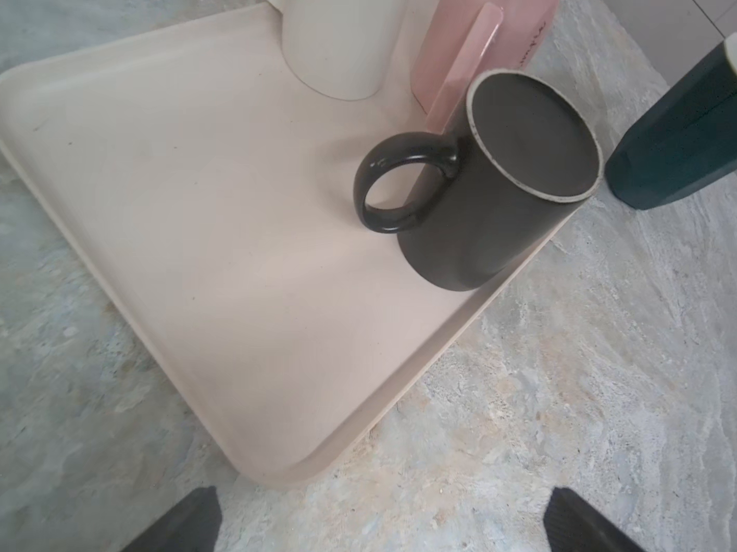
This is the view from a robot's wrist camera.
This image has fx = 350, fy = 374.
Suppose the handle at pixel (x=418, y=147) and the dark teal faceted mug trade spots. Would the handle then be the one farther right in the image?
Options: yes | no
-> yes
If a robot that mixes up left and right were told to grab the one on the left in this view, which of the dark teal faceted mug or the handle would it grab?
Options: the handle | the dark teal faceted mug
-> the dark teal faceted mug
